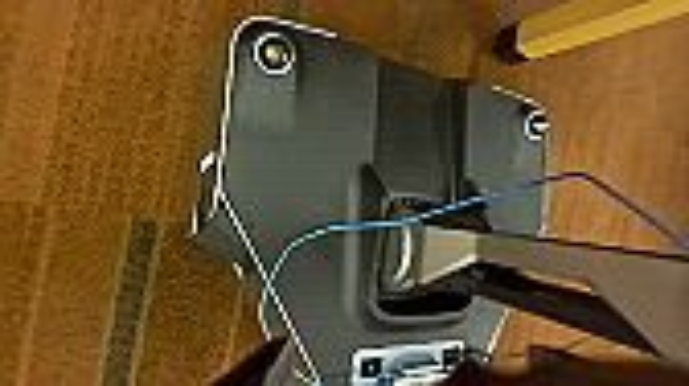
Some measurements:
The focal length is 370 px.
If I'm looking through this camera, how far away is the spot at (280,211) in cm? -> 49.8 centimetres
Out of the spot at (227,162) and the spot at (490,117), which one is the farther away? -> The spot at (490,117)
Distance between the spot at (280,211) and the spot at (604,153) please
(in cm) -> 132.7 centimetres
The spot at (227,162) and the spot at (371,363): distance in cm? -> 35.3 centimetres
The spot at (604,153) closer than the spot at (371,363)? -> Nope
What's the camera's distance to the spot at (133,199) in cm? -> 69.7 centimetres
